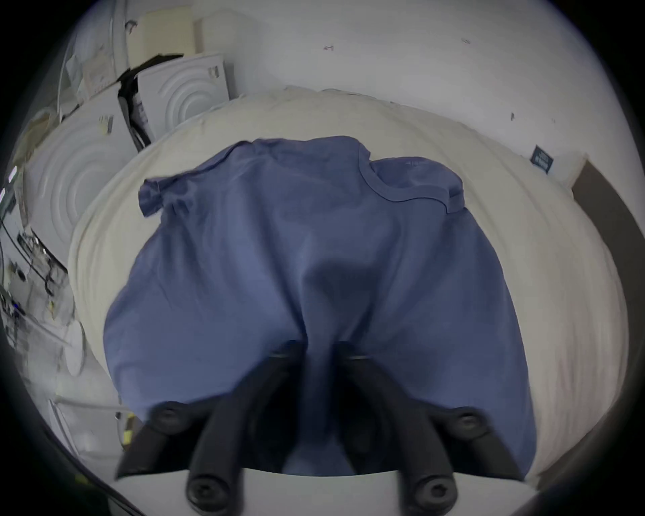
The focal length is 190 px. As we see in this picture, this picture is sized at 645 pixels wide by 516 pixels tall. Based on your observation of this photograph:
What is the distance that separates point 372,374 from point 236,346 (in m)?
0.091

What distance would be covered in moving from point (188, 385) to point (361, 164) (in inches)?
10.54

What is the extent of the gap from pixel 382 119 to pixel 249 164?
35.1cm

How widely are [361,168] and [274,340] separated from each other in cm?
19.5

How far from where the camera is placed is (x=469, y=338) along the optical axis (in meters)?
0.110

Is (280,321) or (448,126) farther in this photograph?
(448,126)

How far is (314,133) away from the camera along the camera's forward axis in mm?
281

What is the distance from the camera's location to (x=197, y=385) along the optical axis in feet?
0.305

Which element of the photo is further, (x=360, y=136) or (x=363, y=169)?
(x=360, y=136)

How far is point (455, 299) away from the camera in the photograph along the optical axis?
129 mm

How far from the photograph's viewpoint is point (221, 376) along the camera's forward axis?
0.099 meters

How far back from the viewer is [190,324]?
4.64 inches

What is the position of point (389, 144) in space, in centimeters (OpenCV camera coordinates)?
(11.0, -18.8, 26.5)

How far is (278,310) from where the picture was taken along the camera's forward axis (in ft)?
0.402

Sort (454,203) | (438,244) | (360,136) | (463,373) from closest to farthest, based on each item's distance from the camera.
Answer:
1. (463,373)
2. (438,244)
3. (454,203)
4. (360,136)

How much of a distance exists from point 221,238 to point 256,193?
56mm

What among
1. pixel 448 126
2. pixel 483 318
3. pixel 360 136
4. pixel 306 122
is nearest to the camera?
pixel 483 318

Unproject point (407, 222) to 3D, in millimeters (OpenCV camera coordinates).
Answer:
(79, -34, 164)

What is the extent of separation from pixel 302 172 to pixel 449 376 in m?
0.230

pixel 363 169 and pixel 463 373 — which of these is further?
pixel 363 169

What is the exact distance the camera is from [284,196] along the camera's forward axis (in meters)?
0.176

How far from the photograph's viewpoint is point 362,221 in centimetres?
16.2

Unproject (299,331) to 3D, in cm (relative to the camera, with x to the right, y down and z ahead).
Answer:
(-1.5, 4.6, 11.4)
